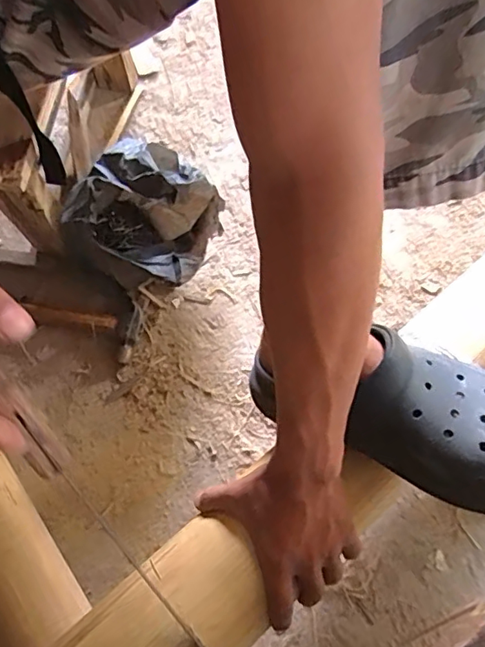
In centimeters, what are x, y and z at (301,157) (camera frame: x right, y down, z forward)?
(2.8, -7.8, 24.4)

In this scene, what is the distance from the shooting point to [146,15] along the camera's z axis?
1.098ft

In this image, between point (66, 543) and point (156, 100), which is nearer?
point (66, 543)

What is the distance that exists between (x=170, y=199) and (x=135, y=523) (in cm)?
38.1

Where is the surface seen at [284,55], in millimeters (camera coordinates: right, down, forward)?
(18, -114, 220)

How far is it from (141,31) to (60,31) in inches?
3.15

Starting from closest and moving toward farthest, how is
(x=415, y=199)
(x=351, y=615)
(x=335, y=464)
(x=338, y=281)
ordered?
(x=338, y=281)
(x=415, y=199)
(x=335, y=464)
(x=351, y=615)

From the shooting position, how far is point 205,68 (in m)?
0.80

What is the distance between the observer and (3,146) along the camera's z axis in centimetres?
50.3

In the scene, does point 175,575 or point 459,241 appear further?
point 459,241

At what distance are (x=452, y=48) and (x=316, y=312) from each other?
0.16 metres

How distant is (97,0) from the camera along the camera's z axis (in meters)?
0.36

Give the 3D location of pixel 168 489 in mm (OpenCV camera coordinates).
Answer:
(-90, 203, 633)

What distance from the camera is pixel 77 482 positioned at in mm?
630

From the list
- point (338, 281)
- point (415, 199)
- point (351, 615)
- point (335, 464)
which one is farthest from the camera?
point (351, 615)

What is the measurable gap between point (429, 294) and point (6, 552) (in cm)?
59.2

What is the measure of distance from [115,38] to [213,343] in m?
0.39

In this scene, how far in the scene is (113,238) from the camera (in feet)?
2.25

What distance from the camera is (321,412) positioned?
0.36 meters

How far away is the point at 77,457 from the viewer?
640 mm

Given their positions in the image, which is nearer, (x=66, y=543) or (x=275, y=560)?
(x=275, y=560)

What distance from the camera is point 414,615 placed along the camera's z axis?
0.60 meters

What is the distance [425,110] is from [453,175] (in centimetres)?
4.6
